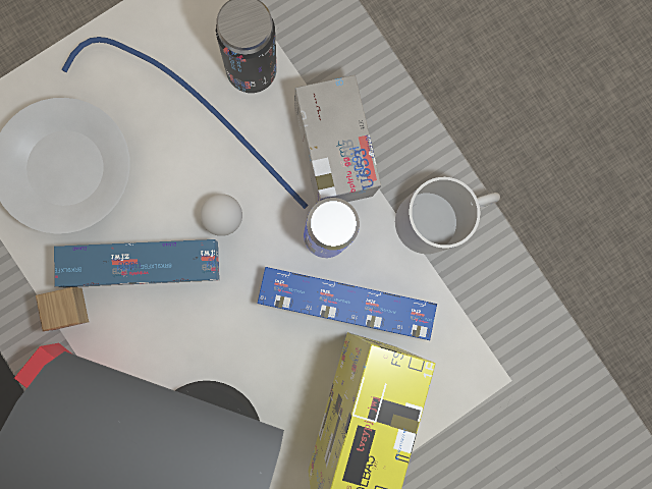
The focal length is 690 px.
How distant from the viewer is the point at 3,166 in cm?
79.4

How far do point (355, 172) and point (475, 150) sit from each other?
1.005m

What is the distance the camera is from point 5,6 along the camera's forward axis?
1.653 m

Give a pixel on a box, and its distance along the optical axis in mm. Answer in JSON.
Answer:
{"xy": [347, 304], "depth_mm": 780}

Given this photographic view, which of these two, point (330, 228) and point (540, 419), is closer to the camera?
point (330, 228)

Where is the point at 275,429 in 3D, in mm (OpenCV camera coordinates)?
(-23, 84, 314)

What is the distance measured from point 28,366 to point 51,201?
0.641ft

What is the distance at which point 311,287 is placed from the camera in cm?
77.9

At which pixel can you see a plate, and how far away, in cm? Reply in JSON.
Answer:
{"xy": [60, 165], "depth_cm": 80.9}

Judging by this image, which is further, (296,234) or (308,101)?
(296,234)

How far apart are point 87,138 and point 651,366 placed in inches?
56.02

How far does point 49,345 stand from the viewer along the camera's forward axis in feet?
2.492

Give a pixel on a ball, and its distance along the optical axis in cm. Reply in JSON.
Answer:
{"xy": [221, 215], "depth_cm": 77.1}

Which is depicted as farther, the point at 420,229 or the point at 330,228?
the point at 420,229

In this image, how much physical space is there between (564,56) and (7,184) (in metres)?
1.389

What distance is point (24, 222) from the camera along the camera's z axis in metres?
0.785

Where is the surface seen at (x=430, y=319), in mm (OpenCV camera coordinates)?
(118, 84, 784)

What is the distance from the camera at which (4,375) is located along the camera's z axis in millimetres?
1299

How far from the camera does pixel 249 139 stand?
0.829 m

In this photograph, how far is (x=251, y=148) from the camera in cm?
82.1
